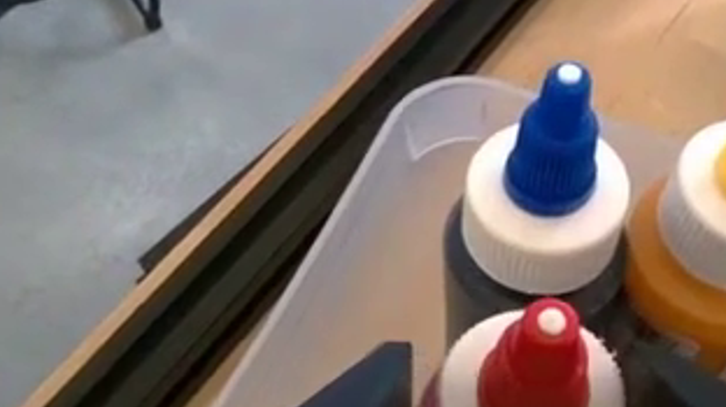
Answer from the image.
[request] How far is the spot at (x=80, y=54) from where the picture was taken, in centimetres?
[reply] 145.8 cm
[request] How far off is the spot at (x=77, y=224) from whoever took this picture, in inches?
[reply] 49.3 in
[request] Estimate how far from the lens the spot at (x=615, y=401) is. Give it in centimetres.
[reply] 9.7 cm
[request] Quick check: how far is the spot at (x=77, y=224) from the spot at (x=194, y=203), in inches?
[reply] 7.3 in
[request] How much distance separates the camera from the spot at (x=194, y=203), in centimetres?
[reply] 125.1 cm
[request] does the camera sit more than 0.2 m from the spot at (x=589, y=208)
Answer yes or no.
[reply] no
